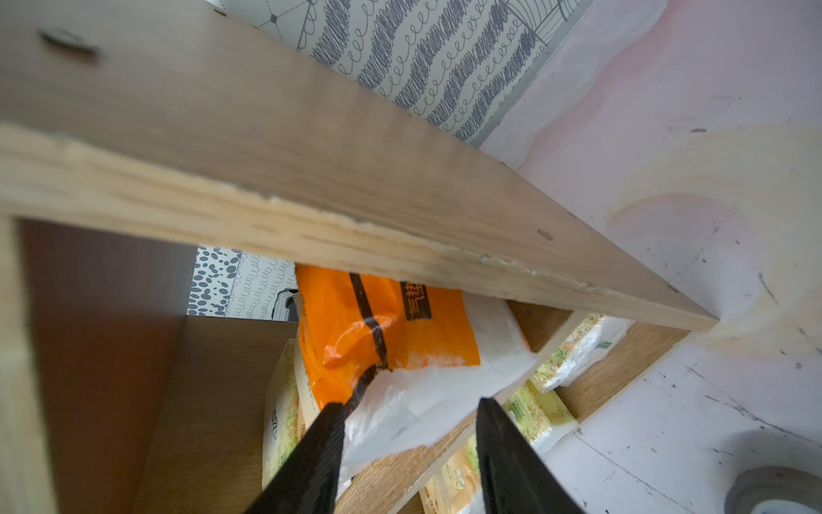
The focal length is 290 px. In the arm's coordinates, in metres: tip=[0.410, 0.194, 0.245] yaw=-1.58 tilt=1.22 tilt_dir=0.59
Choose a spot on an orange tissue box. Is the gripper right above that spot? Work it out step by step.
Orange tissue box: at (374, 330)
Where the gripper would land: (411, 415)
Gap right in the image ≈ -0.009 m
Gap up in the image ≈ 0.027 m
Image right, in the arm's axes = (cos(yaw), sin(yaw)) = (cos(-1.58), sin(-1.58)) = (-0.009, -1.000)
Image up, in the arm's axes = (-sin(yaw), cos(yaw)) = (1.000, -0.009)
Move = gap right × image right + gap up × image up = -0.009 × (-0.009, -1.000) + 0.027 × (1.000, -0.009) = (0.027, 0.009) m
New position = tip + move = (0.410, 0.194) + (0.027, 0.009) = (0.437, 0.203) m
Distance to move = √(0.027² + 0.009²) = 0.028 m
Lined up (within 0.02 m)? 0.028 ≥ 0.02, so no
